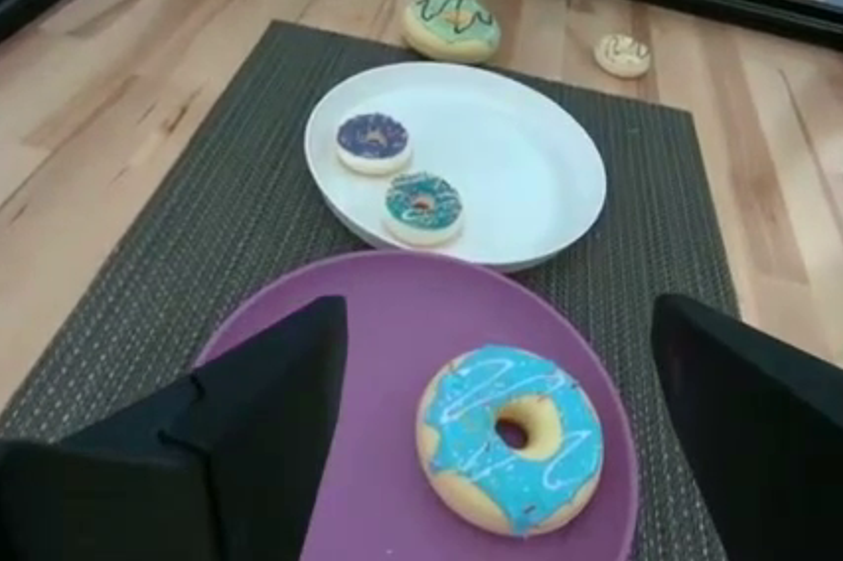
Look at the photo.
Operator: Looking at the gripper, is the teal-green iced donut at pixel [425, 204] off to its left or its right?
Robot: left
Operator: Looking at the gripper, is the purple-blue iced donut at pixel [374, 137] off to its left or its right?
Robot: left
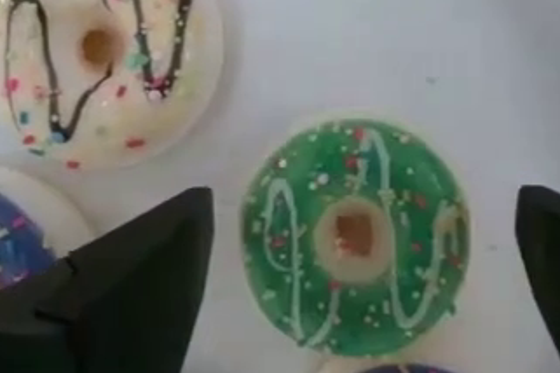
Operator: Looking at the gripper, is the brown drizzle at pixel [177, 39] off to its left or its right?
Robot: left
Operator: Looking at the gripper, is the white plate at pixel [559, 6] off to its left or its right?
Robot: right
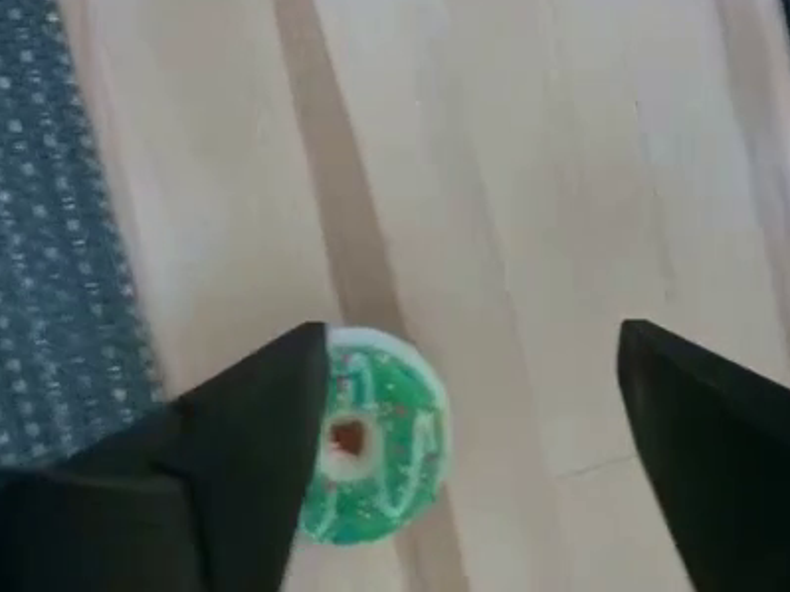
Operator: Looking at the gripper, is the green-iced donut off to its left or its right?
Robot: left
